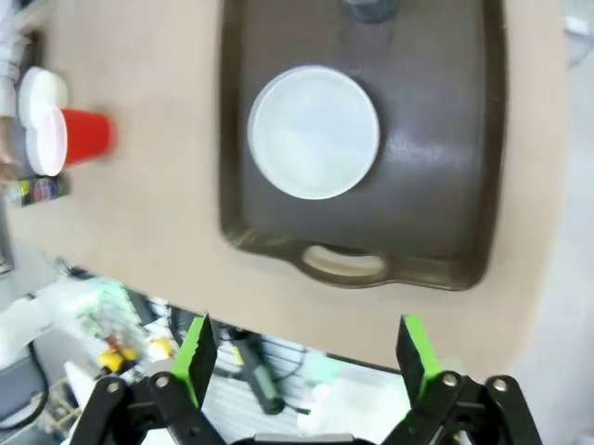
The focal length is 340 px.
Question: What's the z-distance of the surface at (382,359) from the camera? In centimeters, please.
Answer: It's about 37.0 cm away.

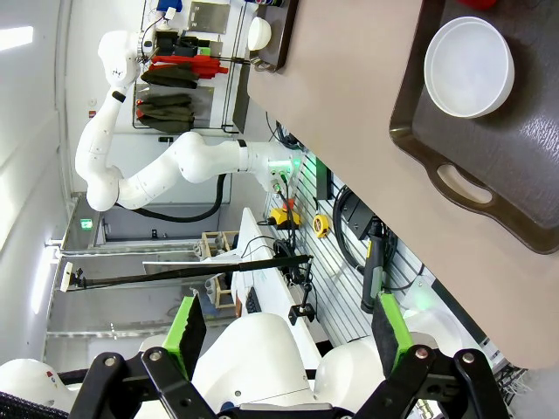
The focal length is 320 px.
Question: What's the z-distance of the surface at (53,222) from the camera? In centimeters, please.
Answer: It's about 306.4 cm away.

